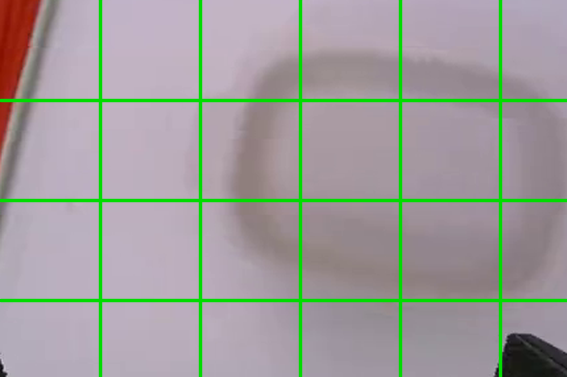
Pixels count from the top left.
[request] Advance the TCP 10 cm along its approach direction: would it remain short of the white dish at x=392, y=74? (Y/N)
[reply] Y
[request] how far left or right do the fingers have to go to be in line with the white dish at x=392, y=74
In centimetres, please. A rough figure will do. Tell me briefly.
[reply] About 9 cm right.
